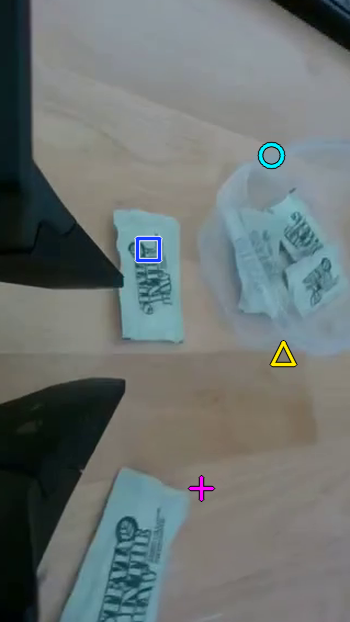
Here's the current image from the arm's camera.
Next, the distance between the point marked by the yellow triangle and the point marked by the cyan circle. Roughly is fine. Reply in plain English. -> About 13 centimetres.
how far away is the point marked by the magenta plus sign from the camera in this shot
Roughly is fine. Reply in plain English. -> 15 centimetres or so.
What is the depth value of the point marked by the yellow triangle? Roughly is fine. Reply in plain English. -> It's 19 centimetres away.
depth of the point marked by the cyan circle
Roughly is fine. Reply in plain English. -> About 23 centimetres.
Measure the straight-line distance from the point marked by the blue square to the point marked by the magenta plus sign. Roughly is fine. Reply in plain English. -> Looks like 10 centimetres.
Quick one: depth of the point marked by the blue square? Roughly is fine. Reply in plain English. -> 16 centimetres or so.
